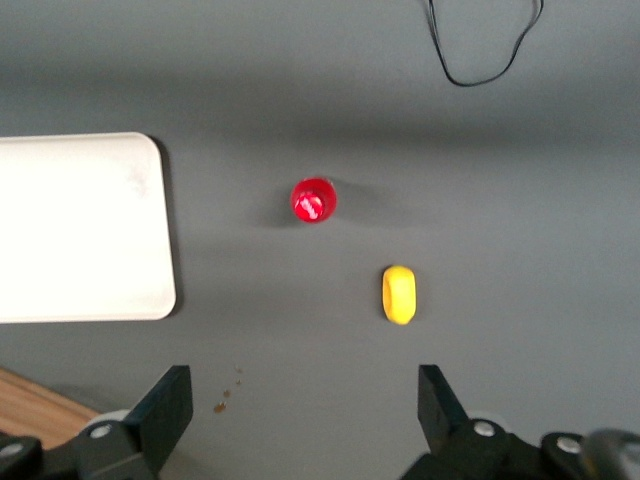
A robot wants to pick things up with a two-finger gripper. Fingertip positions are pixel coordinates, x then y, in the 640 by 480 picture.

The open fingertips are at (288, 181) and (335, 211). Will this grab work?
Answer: Yes

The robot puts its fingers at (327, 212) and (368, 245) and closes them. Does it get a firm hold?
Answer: No

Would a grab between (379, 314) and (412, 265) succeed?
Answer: Yes

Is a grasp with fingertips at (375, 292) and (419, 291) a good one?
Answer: Yes

